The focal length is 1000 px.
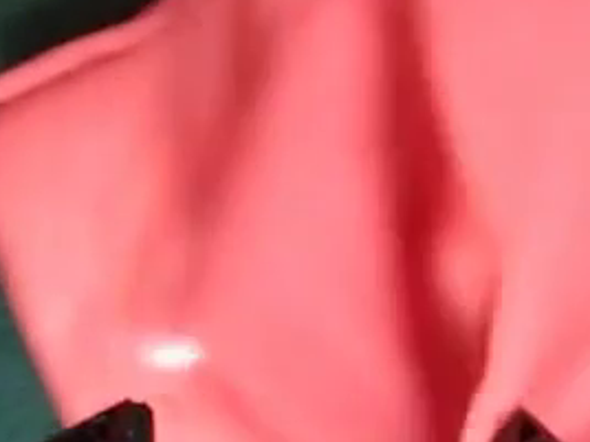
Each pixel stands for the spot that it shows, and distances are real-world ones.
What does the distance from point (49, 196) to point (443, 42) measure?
0.202 ft

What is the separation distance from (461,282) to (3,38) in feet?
0.249

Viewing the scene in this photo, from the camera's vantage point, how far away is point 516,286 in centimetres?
14.9

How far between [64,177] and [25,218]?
0.40 inches

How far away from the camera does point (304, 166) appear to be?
0.140 m

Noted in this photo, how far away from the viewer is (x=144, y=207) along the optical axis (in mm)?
149

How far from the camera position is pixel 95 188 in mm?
149

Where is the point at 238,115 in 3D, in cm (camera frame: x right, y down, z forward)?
(-0.8, -1.5, 13.9)

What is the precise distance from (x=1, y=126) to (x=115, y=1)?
2.7 cm

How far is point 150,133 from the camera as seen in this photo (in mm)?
144

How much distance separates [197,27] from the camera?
137 millimetres

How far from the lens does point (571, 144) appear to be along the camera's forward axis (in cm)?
14.2

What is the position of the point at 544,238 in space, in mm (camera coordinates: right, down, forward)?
(35, 3, 147)

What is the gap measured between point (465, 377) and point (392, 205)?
0.101 ft

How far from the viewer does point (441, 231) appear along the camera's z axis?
0.484 feet

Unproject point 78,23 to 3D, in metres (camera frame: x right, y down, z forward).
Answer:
(-0.031, -0.028, 0.142)

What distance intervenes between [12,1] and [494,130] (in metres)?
0.070

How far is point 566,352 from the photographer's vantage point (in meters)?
0.153
